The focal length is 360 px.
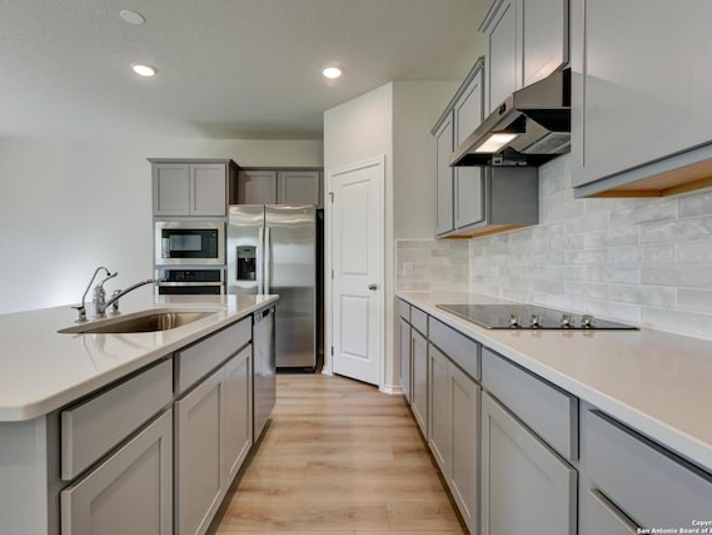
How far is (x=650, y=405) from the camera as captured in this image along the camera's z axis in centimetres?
56

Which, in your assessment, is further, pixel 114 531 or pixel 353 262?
pixel 353 262

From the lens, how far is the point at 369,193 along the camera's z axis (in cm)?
336

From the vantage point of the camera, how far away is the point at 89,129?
436cm

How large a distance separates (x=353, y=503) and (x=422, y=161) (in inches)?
104

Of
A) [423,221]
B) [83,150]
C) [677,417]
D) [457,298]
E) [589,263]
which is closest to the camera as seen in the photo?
[677,417]

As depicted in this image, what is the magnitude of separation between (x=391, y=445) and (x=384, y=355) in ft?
3.47

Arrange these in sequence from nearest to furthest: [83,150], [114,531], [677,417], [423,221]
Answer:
[677,417] → [114,531] → [423,221] → [83,150]

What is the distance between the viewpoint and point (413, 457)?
6.80 feet

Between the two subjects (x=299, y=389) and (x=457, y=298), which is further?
(x=299, y=389)

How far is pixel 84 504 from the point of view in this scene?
2.23 feet

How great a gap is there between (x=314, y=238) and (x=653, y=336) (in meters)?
3.11

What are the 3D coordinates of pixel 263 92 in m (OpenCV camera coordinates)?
(-0.90, -1.70, 3.44)

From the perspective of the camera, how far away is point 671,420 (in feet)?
1.67

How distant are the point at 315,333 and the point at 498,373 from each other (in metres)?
2.97

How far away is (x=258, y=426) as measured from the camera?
2.04 meters

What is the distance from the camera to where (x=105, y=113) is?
388cm

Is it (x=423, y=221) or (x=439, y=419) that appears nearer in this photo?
(x=439, y=419)

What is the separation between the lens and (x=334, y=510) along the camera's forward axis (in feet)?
5.33

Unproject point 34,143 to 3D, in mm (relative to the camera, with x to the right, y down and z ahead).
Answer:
(-4277, -1647, 4603)

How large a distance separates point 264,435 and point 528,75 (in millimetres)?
2404

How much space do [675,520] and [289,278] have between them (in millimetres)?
3572

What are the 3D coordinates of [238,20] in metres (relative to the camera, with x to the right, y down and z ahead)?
(-0.80, -1.67, 2.40)
